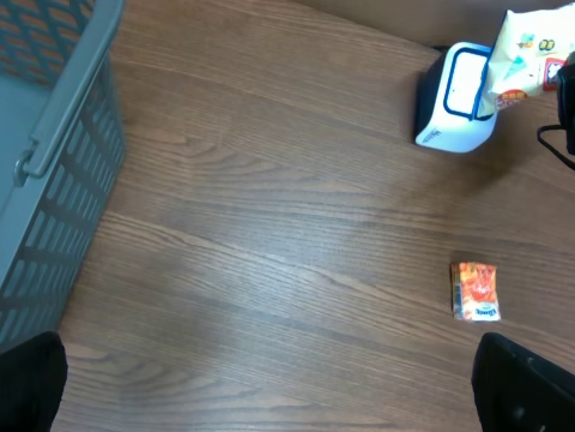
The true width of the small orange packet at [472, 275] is 5.4 centimetres.
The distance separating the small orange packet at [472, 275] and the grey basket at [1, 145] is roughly 62.0 centimetres.
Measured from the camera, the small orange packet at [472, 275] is 51.1 centimetres away.
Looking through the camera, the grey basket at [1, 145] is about 47.2 centimetres away.
